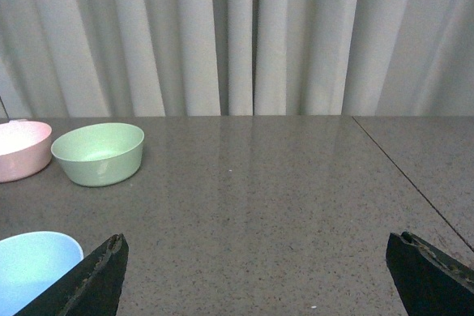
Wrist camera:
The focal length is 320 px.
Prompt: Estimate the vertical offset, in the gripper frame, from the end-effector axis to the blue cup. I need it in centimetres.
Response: down 10.0cm

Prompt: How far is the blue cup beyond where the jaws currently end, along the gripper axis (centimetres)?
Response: 7.3cm

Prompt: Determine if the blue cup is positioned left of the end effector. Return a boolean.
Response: true

